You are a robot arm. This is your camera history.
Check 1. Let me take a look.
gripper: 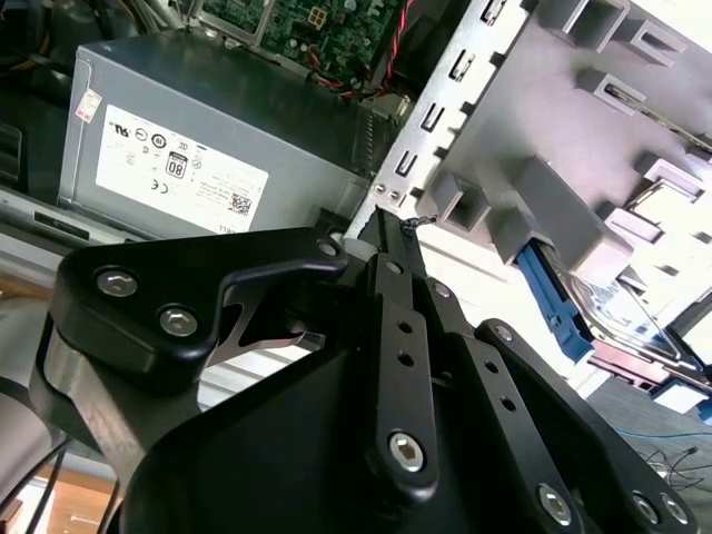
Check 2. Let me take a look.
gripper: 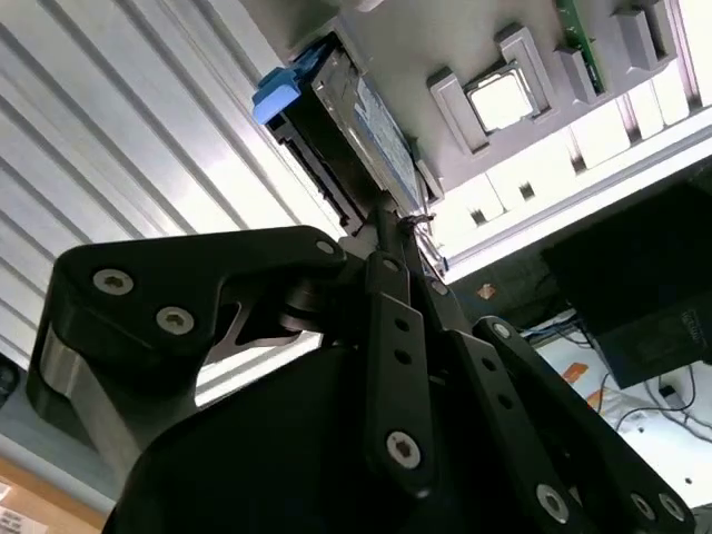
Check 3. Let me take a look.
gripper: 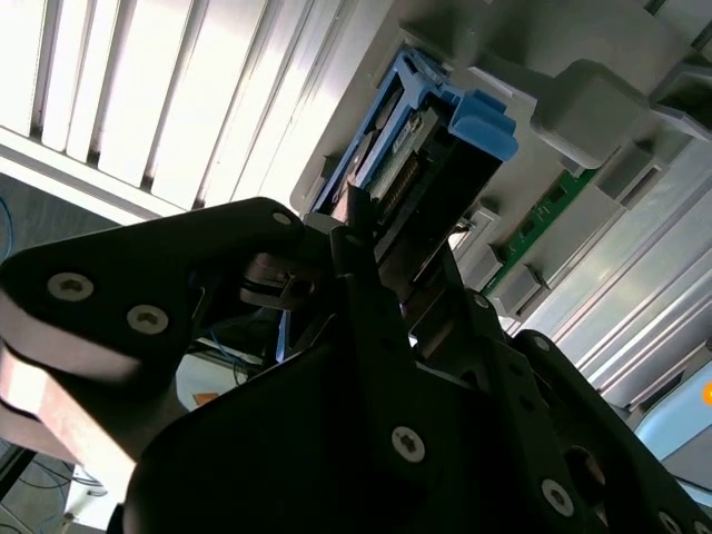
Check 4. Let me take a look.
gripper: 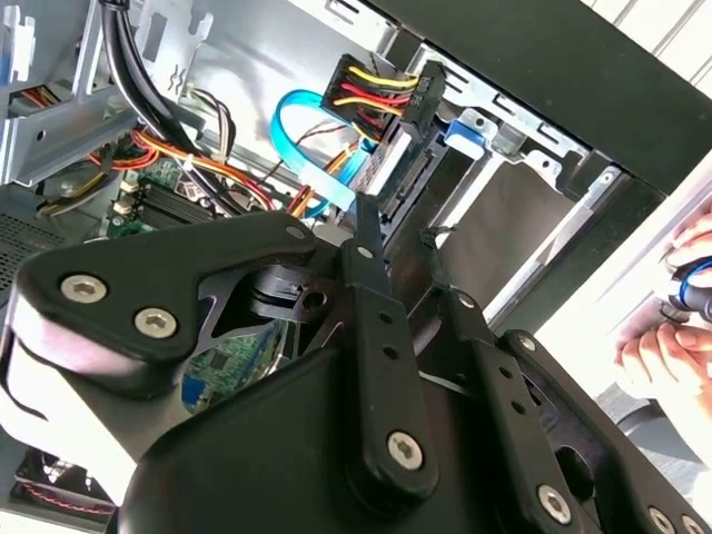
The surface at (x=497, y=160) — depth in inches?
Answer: 7.7 inches
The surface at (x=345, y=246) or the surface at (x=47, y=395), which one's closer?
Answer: the surface at (x=47, y=395)
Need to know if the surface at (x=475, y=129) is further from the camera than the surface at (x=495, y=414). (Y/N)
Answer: Y
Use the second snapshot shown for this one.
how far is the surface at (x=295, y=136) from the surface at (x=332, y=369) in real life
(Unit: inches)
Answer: 3.9 inches
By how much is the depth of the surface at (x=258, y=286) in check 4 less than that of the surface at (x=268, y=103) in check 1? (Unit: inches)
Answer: 5.1 inches
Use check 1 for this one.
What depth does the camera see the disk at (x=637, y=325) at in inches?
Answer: 11.9 inches
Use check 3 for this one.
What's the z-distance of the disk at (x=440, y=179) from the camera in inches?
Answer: 5.0 inches
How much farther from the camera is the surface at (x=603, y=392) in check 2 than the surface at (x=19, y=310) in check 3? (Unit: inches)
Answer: 49.6 inches
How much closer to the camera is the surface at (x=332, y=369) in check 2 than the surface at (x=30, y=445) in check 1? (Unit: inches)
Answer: 12.8 inches
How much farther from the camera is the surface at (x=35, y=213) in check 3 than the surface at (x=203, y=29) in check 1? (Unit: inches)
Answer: 38.4 inches
